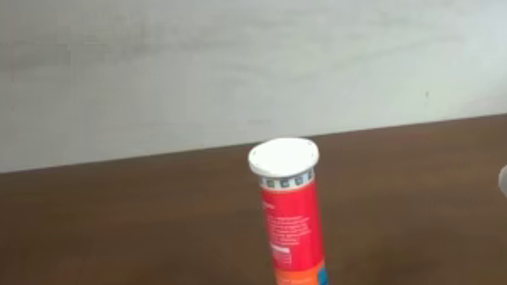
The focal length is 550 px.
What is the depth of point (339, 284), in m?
0.394
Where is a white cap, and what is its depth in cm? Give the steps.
Pixel: (283, 157)
Opposite edges: (248, 158), (317, 158)
Span in the image = 317 − 248 = 69 px
Physical span ≈ 3.4 cm
Depth = focal length × physical span / span in the image = 550 × 3.4 / 69 = 27.1 cm
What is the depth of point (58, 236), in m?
0.496
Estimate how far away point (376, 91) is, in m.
0.618
